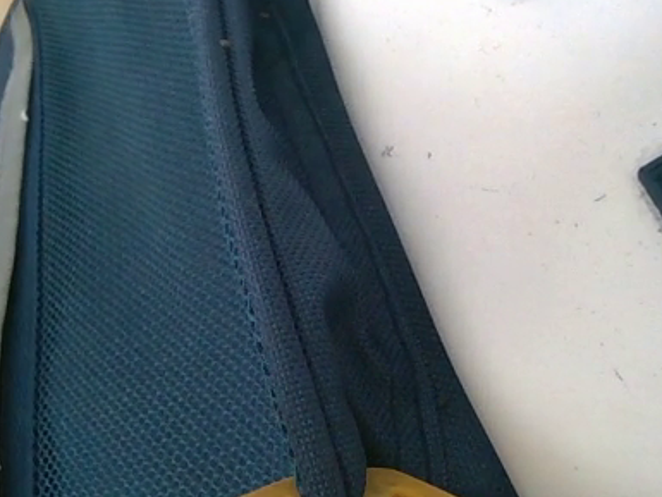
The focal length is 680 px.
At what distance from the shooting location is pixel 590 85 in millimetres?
105

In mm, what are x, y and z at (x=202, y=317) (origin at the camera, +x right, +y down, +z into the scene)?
(-23, 12, 122)

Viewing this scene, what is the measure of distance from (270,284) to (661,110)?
62 mm

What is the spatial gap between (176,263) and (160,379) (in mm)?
22

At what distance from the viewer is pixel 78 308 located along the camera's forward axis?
0.142m

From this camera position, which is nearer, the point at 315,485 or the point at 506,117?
the point at 315,485

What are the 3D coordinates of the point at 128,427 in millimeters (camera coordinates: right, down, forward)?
(-37, 33, 124)

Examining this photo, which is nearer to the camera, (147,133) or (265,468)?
(265,468)

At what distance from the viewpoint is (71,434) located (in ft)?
0.434

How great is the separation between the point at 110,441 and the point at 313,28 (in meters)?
0.094

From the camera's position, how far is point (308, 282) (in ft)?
0.332

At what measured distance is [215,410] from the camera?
11.5cm

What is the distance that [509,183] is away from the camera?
0.370 ft

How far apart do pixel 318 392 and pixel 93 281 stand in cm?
7.1

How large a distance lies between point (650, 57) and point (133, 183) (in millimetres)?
99

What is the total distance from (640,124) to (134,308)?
95mm

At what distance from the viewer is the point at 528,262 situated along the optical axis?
10.9 centimetres

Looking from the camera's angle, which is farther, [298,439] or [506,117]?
[506,117]

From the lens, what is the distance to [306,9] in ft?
0.488

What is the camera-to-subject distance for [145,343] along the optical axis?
0.420 feet

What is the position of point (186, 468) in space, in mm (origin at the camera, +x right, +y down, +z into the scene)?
(-25, 37, 115)
